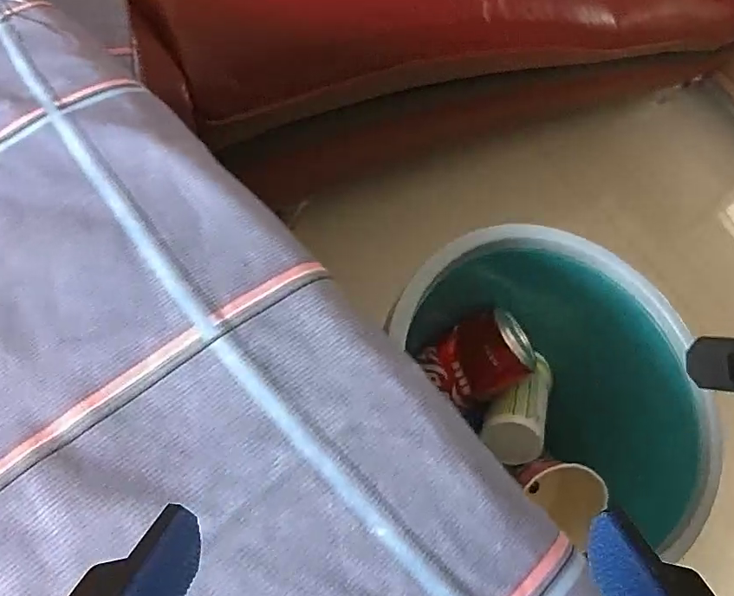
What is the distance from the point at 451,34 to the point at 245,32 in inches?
9.72

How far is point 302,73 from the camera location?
48.2cm

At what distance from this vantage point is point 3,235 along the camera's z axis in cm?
18.9

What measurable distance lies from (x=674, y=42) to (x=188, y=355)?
3.898ft

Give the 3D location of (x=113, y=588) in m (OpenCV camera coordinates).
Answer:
(-0.045, 0.048, 0.074)

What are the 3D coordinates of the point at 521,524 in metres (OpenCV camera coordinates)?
(0.055, 0.080, 0.173)

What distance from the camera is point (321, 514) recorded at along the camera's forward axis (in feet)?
0.528

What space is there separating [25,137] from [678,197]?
1342mm

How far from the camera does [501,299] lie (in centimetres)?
37.9

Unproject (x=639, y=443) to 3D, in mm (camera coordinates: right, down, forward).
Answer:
(200, 102, 344)

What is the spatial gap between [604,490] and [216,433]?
0.275 meters

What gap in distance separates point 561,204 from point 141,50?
0.842 m

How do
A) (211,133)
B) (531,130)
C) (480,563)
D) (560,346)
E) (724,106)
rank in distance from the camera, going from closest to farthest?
(480,563)
(560,346)
(211,133)
(531,130)
(724,106)

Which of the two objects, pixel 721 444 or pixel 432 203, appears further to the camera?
pixel 432 203

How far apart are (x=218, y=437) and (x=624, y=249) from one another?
1.012 m

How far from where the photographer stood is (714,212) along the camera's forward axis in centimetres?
117.5

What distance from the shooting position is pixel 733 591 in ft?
2.109

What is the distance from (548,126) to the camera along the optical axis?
113.5 cm

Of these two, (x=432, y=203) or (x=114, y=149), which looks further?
(x=432, y=203)

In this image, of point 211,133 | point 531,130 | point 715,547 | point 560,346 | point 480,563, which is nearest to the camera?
point 480,563

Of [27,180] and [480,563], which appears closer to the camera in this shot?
[480,563]

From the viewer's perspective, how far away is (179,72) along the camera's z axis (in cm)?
41.4

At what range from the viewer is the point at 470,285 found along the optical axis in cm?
34.9
